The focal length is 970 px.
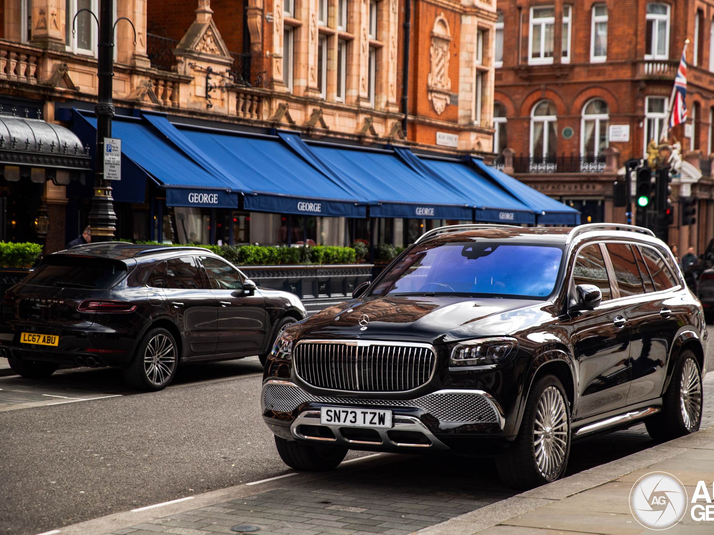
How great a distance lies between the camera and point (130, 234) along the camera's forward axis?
20.8 meters

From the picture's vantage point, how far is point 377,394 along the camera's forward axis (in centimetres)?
619

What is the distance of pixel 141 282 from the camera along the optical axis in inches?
448

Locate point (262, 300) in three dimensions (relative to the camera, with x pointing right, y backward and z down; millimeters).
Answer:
(-1282, -13220, 444)

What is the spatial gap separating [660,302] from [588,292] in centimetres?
152

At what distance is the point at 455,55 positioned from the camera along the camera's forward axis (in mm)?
31137

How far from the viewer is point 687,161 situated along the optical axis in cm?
4862

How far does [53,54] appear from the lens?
18.0 m

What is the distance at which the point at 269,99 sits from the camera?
77.8 feet

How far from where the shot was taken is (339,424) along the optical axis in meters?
6.23

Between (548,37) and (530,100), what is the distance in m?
3.37

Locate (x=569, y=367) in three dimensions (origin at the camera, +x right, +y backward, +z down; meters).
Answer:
(1.46, -6.66, 0.69)

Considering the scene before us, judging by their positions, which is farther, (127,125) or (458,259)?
(127,125)

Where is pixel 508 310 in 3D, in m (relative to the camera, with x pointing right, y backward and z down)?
(1.03, -6.58, 0.29)

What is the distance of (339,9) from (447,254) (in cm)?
2031

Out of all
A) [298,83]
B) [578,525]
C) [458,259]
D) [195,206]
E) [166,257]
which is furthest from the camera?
[298,83]

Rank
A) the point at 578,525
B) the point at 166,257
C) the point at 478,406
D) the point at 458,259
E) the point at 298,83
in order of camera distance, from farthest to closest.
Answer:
the point at 298,83 → the point at 166,257 → the point at 458,259 → the point at 478,406 → the point at 578,525

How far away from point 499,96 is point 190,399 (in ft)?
141

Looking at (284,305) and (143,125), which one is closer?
(284,305)

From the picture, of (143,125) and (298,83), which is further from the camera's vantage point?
(298,83)

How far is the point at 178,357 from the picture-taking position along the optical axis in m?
11.8

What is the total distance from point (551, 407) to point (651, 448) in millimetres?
1340

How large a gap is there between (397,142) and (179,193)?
11.5 meters
